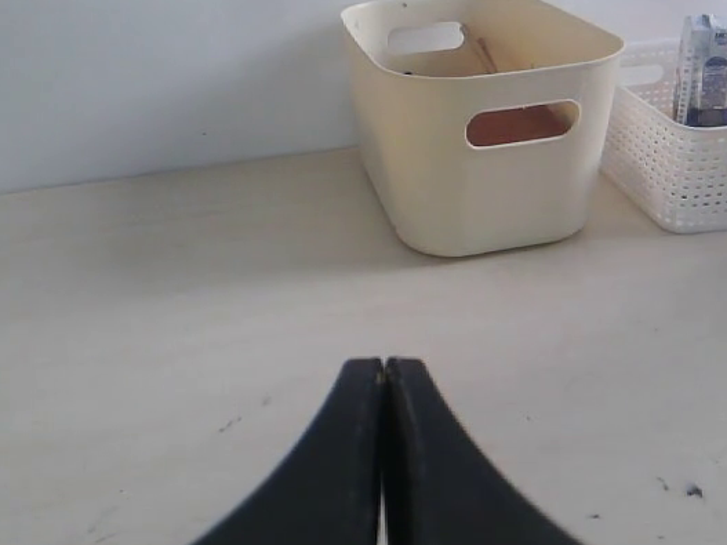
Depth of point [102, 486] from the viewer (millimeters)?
355 mm
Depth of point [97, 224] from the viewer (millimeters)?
591 mm
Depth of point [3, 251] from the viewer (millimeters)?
560 mm
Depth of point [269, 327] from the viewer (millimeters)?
452 mm
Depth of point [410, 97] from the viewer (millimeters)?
439 mm
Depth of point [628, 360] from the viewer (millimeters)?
401 mm
